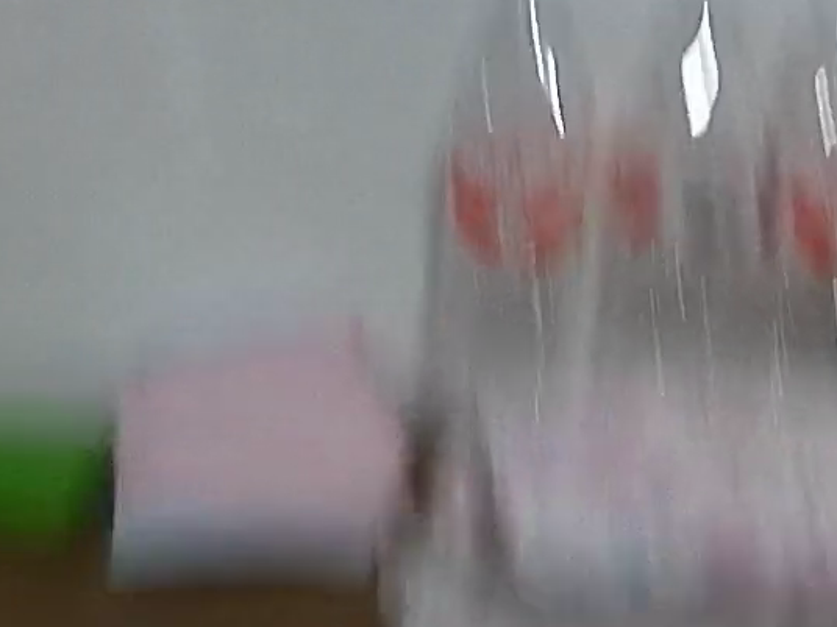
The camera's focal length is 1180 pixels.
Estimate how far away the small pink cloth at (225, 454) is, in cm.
50.5
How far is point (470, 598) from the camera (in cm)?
29.2
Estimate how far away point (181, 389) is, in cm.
52.3
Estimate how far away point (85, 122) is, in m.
0.522
